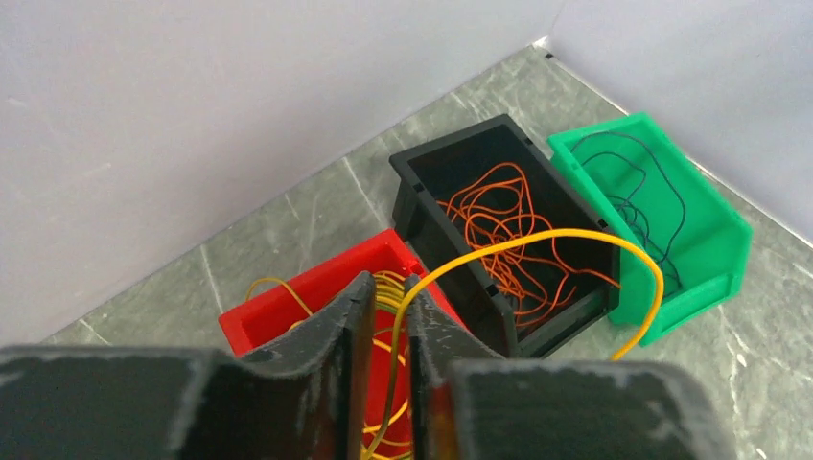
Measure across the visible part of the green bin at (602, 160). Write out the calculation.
Real span: about 18.1 cm
Opposite edges: (614, 120), (707, 309)
Span in pixels = sqrt((707 - 614)^2 + (309 - 120)^2) = 211 px
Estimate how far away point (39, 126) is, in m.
0.194
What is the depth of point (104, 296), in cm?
29.4
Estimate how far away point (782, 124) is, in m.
0.456
